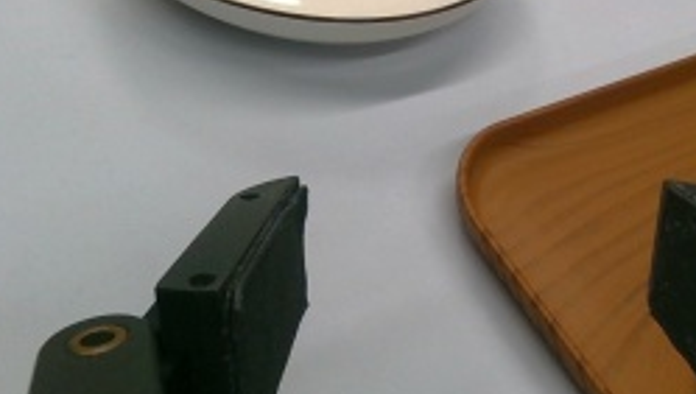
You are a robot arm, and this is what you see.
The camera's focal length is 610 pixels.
Q: Which one is closer up, the spot at pixel (x=169, y=297) or the spot at pixel (x=602, y=118)?
(a) the spot at pixel (x=169, y=297)
(b) the spot at pixel (x=602, y=118)
A: (a) the spot at pixel (x=169, y=297)
Q: Which of the spot at pixel (x=163, y=146) and the spot at pixel (x=426, y=40) is at the greater distance from the camera?
(a) the spot at pixel (x=426, y=40)
(b) the spot at pixel (x=163, y=146)
A: (a) the spot at pixel (x=426, y=40)
Q: depth of the spot at pixel (x=630, y=289)
(a) 11.4 centimetres
(b) 18.6 centimetres
(c) 30.4 centimetres
(d) 7.0 centimetres
A: (b) 18.6 centimetres
Q: What's the distance from my viewpoint to the spot at pixel (x=238, y=104)?
(a) 6.2 centimetres
(b) 14.7 centimetres
(c) 9.5 centimetres
(d) 22.7 centimetres
A: (d) 22.7 centimetres
Q: In this picture, how far from the camera is the spot at pixel (x=250, y=157)?
(a) 21.3 centimetres
(b) 36.2 centimetres
A: (a) 21.3 centimetres
